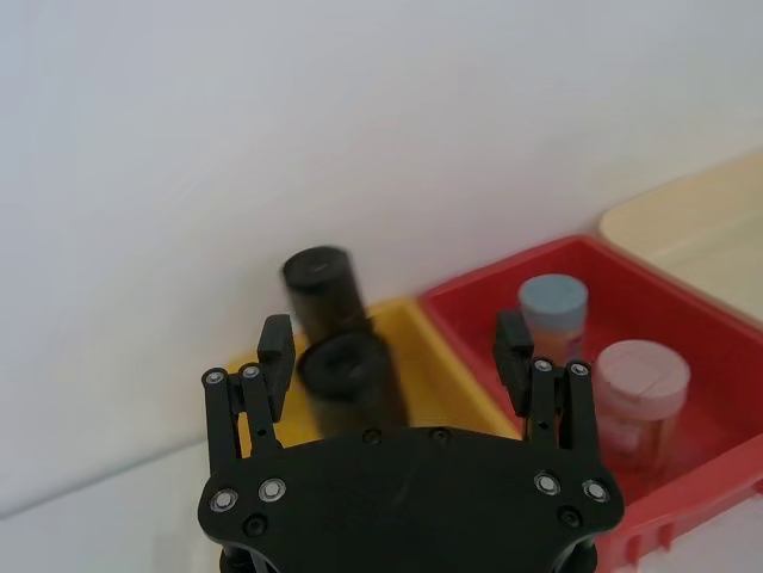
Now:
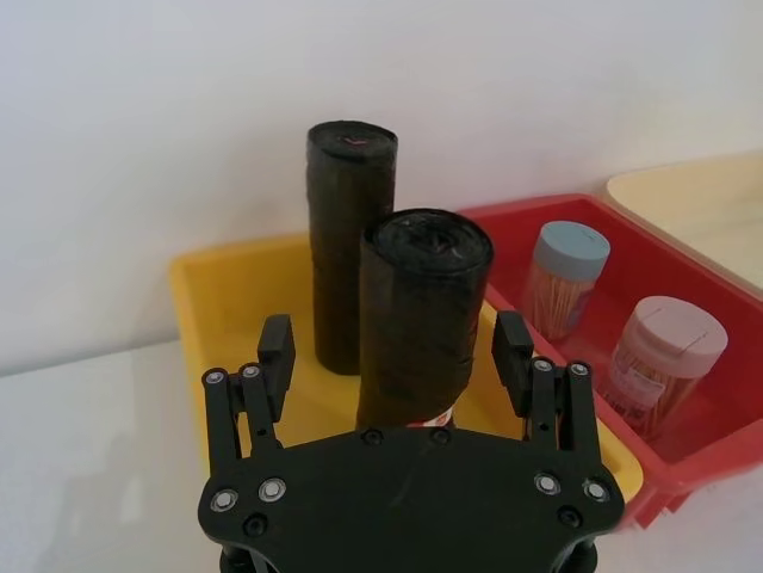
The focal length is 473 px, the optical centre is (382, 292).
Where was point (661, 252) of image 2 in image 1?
[650, 285]
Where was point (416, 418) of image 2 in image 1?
hidden
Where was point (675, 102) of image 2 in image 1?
[651, 130]
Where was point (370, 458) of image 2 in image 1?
on the gripper
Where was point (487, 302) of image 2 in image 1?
[467, 371]
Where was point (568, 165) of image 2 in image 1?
[554, 214]
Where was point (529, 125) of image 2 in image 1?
[501, 194]
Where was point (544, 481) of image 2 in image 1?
on the gripper
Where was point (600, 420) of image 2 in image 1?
hidden
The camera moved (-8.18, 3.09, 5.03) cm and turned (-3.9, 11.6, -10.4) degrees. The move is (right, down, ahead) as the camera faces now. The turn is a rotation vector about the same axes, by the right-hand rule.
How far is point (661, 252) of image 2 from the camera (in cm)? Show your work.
Match in image 1: (650, 285)
Lens distortion: small
With the camera's turn undone = (650, 285) rotated by (3.9, -11.6, 10.4) degrees = (536, 291)
Parallax in x = 536 - 661 = -125 px
Pixels from centre = 536 - 382 = 154 px
Depth = (focal length × move right - pixels from centre × move ahead) / parallax = (473 × (-8.18) - 154 × 5.03) / (-125) = (-3869.14 - 774.62) / (-125) = -4643.76 / (-125) = 37.2 cm
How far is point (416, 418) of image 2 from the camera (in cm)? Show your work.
Match in image 1: hidden, so can't triangulate
Depth by eye ≈ 20.2 cm
